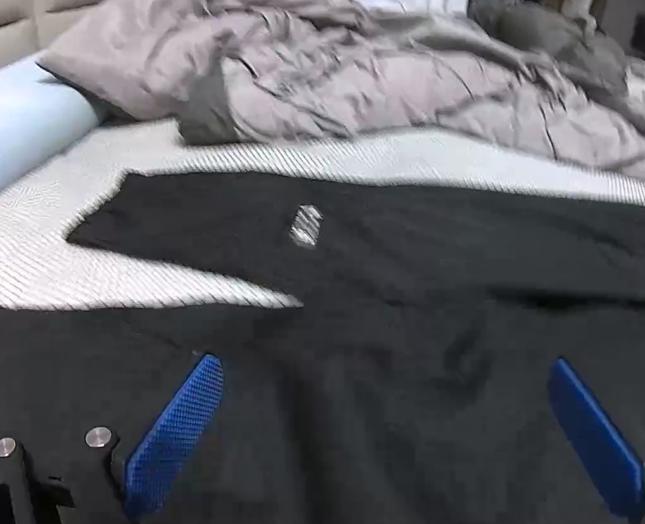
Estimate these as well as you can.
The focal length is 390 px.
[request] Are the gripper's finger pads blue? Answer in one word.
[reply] Yes
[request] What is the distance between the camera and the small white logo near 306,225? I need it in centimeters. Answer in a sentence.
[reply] That's 43.2cm.
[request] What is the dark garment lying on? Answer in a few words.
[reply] A bed with a white ridged cover
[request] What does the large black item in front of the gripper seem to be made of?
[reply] Soft fabric
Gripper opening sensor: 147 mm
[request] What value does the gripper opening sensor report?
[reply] The gripper opening sensor reports 147 mm.
